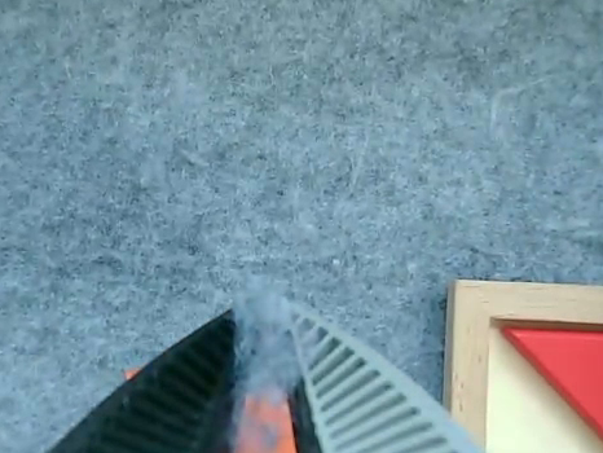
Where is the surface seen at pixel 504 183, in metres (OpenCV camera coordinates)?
(0.056, -0.012, 0.164)

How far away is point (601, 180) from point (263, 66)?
9.9cm

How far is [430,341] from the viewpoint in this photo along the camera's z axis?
16.1cm

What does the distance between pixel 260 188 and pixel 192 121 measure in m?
0.027

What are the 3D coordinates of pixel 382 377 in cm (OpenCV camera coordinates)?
(1.4, 2.6, 10.1)

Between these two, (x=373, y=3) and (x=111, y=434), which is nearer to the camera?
(x=111, y=434)

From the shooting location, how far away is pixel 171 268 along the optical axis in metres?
0.162

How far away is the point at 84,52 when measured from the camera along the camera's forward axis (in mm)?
166

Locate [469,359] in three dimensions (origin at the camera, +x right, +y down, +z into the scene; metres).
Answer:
(0.043, 0.034, 0.152)

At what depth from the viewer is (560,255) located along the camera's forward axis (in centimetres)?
16.3

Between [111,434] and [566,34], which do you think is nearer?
[111,434]

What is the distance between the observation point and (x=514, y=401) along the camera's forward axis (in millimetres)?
157

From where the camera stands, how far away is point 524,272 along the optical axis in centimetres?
16.2

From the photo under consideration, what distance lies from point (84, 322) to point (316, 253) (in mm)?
67

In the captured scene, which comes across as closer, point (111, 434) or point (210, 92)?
point (111, 434)

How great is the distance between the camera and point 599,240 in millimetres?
163

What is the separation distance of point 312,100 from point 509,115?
0.055 meters

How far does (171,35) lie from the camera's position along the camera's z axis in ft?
0.546

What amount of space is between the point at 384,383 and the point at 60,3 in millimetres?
140

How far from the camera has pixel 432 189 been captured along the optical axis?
6.45 inches
